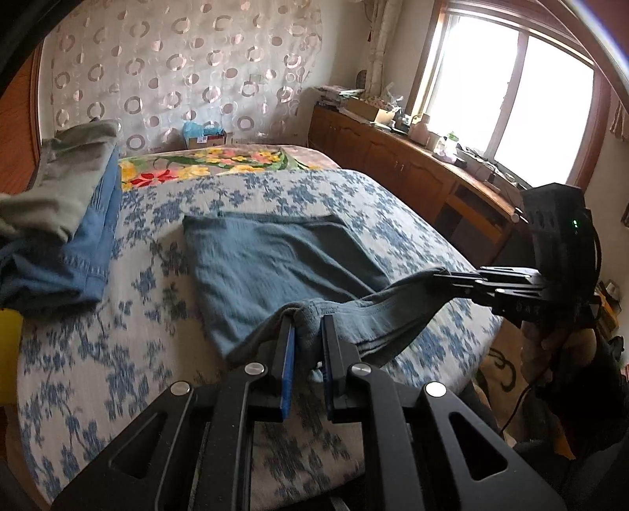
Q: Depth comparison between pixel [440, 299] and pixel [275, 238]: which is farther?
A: pixel [275, 238]
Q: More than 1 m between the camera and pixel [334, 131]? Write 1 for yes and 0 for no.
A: 1
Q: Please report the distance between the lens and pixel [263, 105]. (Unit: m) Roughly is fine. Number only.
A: 1.69
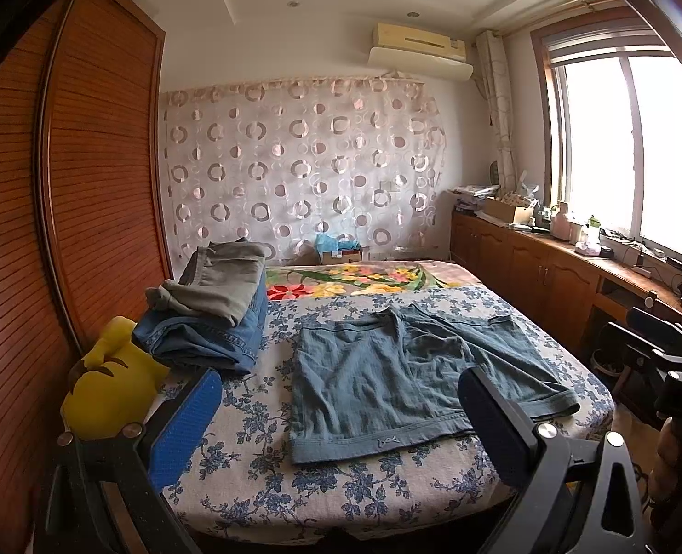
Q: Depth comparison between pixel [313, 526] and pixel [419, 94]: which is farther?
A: pixel [419, 94]
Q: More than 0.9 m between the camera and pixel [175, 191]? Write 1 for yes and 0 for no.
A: 1
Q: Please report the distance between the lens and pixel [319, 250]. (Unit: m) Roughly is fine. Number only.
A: 2.12
